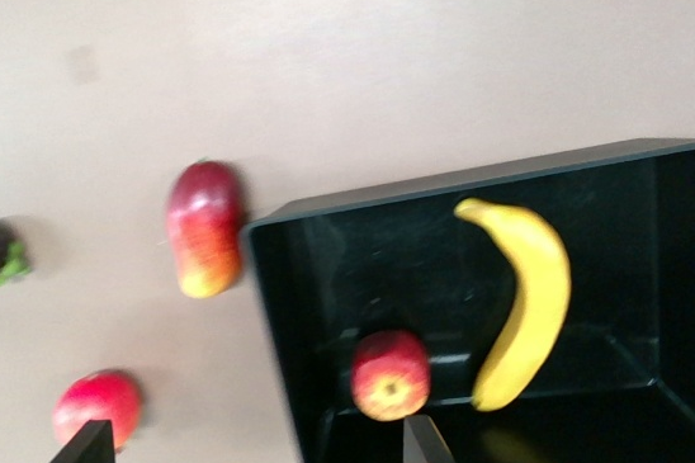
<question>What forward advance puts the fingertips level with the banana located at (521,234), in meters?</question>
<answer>About 0.217 m.</answer>
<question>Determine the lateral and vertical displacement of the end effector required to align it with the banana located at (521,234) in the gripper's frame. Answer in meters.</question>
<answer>The alignment correction needed for the banana located at (521,234) in the tool frame is 0.185 m to the right and 0.050 m up.</answer>
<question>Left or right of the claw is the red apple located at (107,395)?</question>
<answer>Left, as far as I can tell.</answer>
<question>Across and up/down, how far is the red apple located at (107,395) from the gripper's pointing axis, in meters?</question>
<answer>Shift 0.171 m to the left and 0.113 m down.</answer>
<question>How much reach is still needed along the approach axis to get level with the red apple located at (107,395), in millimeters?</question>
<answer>303 mm along the approach axis.</answer>
